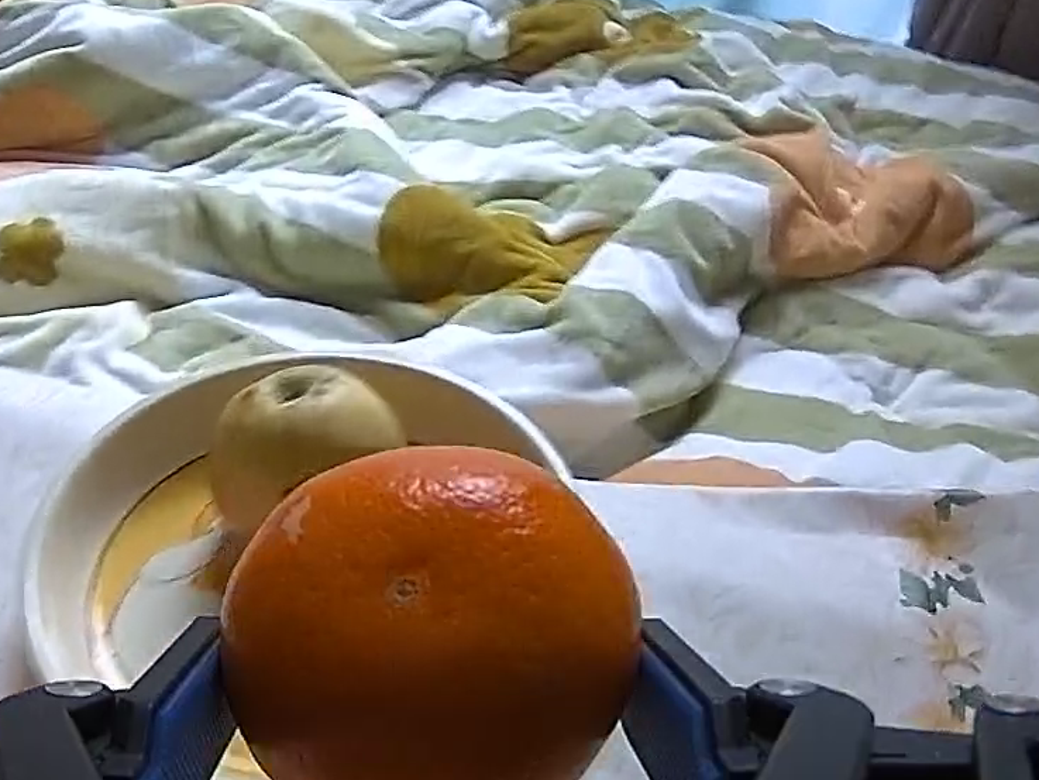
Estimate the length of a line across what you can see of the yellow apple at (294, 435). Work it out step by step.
Real size ~ 6.4 cm
Edge pixels: (211, 489), (370, 387)
Size in pixels = sqrt((370 - 211)**2 + (489 - 387)**2) = 189 px
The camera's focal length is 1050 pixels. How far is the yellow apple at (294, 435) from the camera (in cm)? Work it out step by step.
Depth = focal length * real size / size in pixels = 1050 * 6.4 / 189 = 35.6 cm
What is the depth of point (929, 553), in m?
0.37
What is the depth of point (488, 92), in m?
1.04
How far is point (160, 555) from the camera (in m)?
0.37
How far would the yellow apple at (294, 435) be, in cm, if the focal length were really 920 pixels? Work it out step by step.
Depth = focal length * real size / size in pixels = 920 * 6.4 / 189 = 31.2 cm
